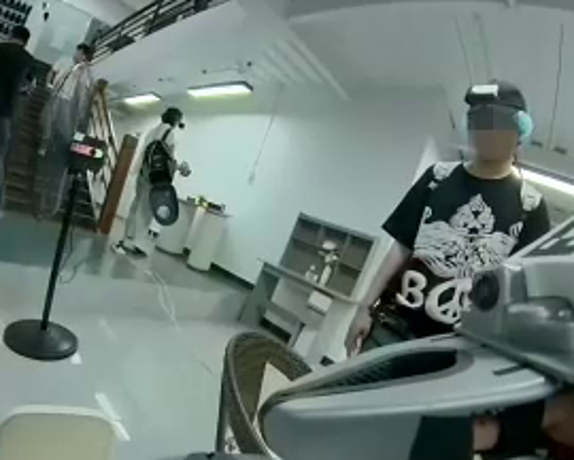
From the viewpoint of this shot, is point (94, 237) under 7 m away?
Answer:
Yep.
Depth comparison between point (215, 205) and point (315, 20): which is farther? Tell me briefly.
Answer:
Point (215, 205).
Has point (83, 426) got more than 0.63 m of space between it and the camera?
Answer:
Nope.
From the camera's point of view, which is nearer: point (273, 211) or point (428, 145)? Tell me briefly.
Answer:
Point (428, 145) is the nearer one.
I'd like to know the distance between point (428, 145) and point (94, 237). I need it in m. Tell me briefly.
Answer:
About 3.90 m.
